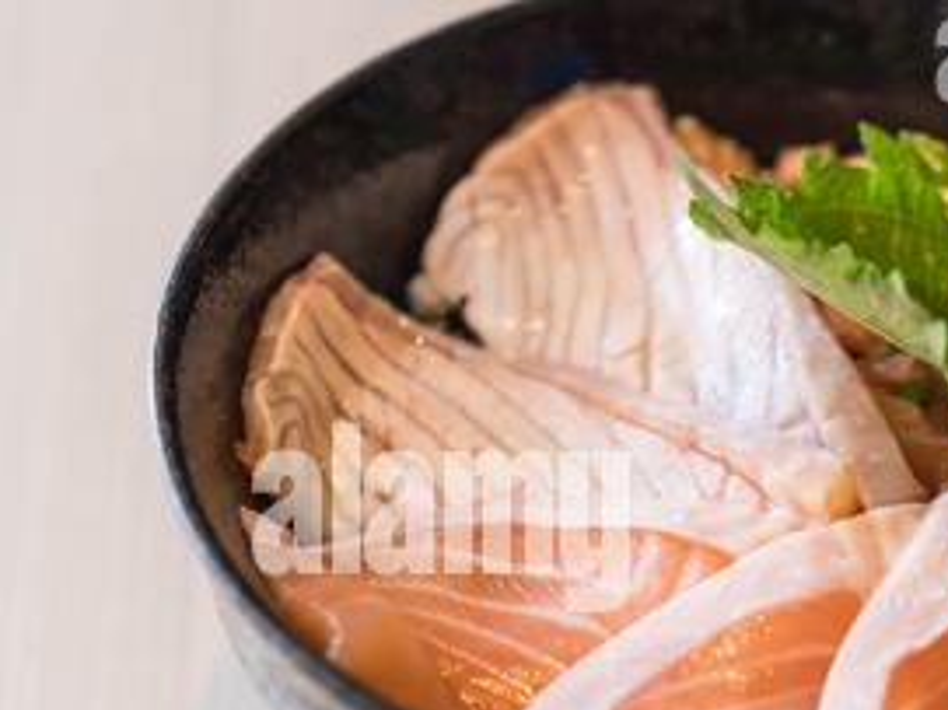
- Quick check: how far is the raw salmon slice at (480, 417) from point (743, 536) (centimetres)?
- Roughly 3.9 centimetres.
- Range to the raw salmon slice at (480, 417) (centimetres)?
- Roughly 33.9 centimetres.
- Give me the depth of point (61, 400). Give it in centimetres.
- Roughly 39.2 centimetres.
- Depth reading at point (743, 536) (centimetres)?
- Roughly 31.7 centimetres.
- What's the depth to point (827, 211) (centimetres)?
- Roughly 33.8 centimetres.
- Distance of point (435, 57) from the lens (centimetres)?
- Roughly 36.0 centimetres.
